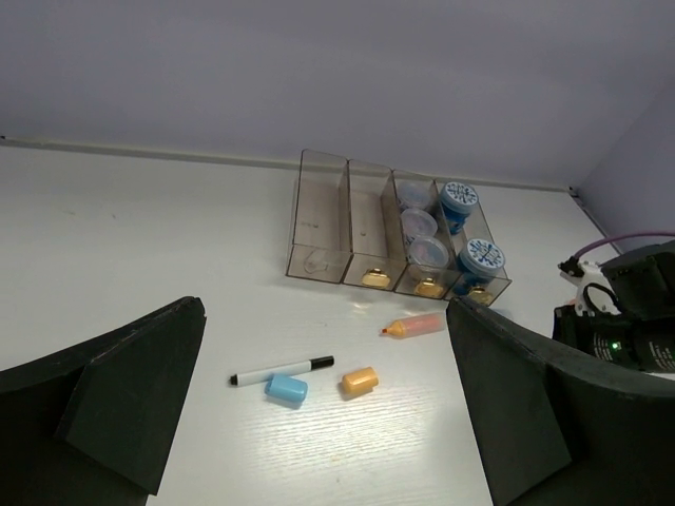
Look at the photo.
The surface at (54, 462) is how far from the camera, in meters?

Approximately 0.075 m.

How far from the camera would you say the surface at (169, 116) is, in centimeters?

Somewhere near 65.4 cm.

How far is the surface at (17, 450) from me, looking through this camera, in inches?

Estimated at 2.6 in.

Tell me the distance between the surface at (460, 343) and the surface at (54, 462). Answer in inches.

~4.4 in

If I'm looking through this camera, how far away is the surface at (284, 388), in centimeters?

Roughly 44.6 cm from the viewpoint.

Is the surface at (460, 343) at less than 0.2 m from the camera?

yes

